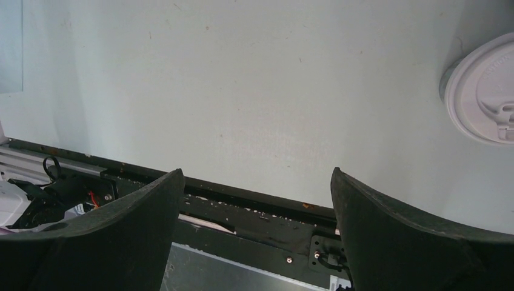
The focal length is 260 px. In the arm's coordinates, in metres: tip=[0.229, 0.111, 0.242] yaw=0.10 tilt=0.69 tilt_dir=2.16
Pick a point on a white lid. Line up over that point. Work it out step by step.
White lid: pixel (479, 94)
Going straight down, the gripper lands at: (318, 111)
Error right in the image ≈ 0.141 m
Error up in the image ≈ 0.040 m
Image right, in the arm's axes = (cos(yaw), sin(yaw)) = (cos(0.10), sin(0.10)) = (0.995, 0.100)
Image up, in the arm's axes = (-sin(yaw), cos(yaw)) = (-0.100, 0.995)
Move = error right * image right + error up * image up = 0.141 * (0.995, 0.100) + 0.040 * (-0.100, 0.995) = (0.136, 0.054) m
Target = tip + move = (0.229, 0.111) + (0.136, 0.054) = (0.365, 0.165) m
Length of the move = sqrt(0.136^2 + 0.054^2) = 0.146 m
Lined up already (within 0.02 m)? 0.146 >= 0.02, so no
